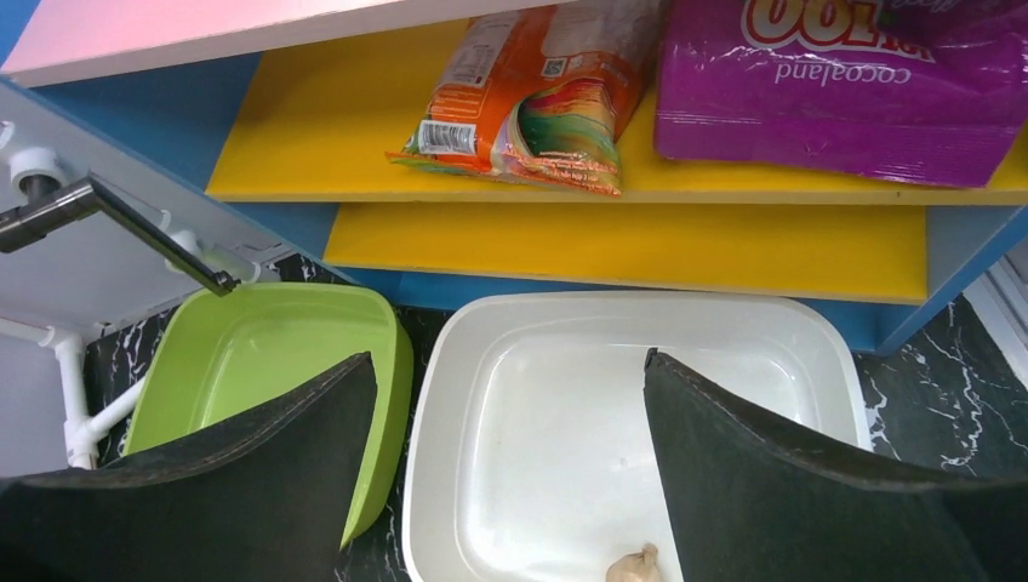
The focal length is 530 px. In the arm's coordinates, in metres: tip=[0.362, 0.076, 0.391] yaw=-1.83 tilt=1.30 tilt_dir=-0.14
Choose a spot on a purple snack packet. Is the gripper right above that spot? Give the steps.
Purple snack packet: at (866, 87)
Going straight down, the gripper lands at: (669, 467)
Error right in the picture ≈ 0.121 m
Error up in the picture ≈ 0.101 m
Picture right, in the arm's axes = (cos(yaw), sin(yaw)) = (cos(-1.83), sin(-1.83)) = (-0.256, -0.967)
Picture up, in the arm's axes = (-sin(yaw), cos(yaw)) = (0.967, -0.256)
Move = error right × picture right + error up × picture up = 0.121 × (-0.256, -0.967) + 0.101 × (0.967, -0.256) = (0.067, -0.143) m
Goal = tip + move = (0.362, 0.076) + (0.067, -0.143) = (0.429, -0.067) m
Distance to move = √(0.067² + (-0.143)²) = 0.158 m
Lined up (within 0.02 m)? 0.158 ≥ 0.02, so no
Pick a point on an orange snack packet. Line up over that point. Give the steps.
Orange snack packet: at (544, 79)
Going straight down, the gripper lands at: (669, 467)
Error right in the picture ≈ -0.005 m
Error up in the picture ≈ 0.166 m
Picture right, in the arm's axes = (cos(yaw), sin(yaw)) = (cos(-1.83), sin(-1.83)) = (-0.256, -0.967)
Picture up, in the arm's axes = (-sin(yaw), cos(yaw)) = (0.967, -0.256)
Move = error right × picture right + error up × picture up = -0.005 × (-0.256, -0.967) + 0.166 × (0.967, -0.256) = (0.162, -0.038) m
Goal = tip + move = (0.362, 0.076) + (0.162, -0.038) = (0.524, 0.038) m
Distance to move = √(0.162² + (-0.038)²) = 0.166 m
Lined up already (within 0.02 m)? 0.166 ≥ 0.02, so no
